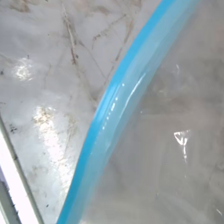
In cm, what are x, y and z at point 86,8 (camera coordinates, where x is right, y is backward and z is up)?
(-1.7, -18.2, 7.1)

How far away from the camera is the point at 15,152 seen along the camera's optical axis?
0.618ft

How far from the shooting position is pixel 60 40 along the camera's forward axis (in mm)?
184

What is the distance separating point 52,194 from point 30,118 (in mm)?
53

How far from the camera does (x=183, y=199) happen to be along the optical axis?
0.578 ft

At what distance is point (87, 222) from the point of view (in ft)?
0.603

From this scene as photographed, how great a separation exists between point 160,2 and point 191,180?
131mm

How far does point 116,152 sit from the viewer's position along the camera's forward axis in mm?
181

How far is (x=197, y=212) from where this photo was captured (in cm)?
17.5

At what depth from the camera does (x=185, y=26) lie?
175mm

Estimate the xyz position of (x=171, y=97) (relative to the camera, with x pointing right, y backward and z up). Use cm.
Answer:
(4.6, -17.6, 1.0)

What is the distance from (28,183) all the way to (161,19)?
0.147 metres

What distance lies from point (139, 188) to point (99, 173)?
0.105ft

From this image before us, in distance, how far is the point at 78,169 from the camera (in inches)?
7.19

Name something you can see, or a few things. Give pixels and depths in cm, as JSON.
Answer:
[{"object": "zip-top bag", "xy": [209, 113], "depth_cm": 17.3}]
